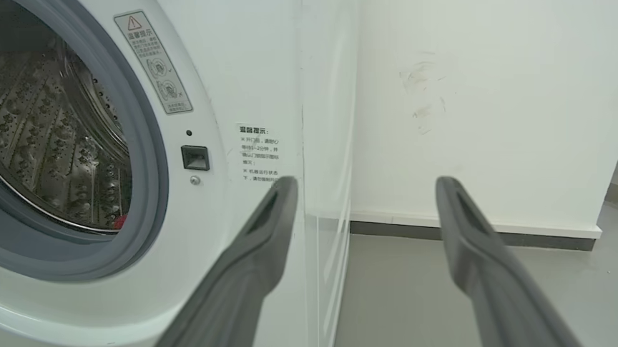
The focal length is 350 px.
depth of the spot at (127, 75) (cm): 31
farther from camera (the spot at (552, 249) vs the spot at (283, 168)): spot at (552, 249)
the white wall at (491, 56) depth (from camera) (cm): 76
distance from camera to the washing machine at (226, 56) (cm): 26
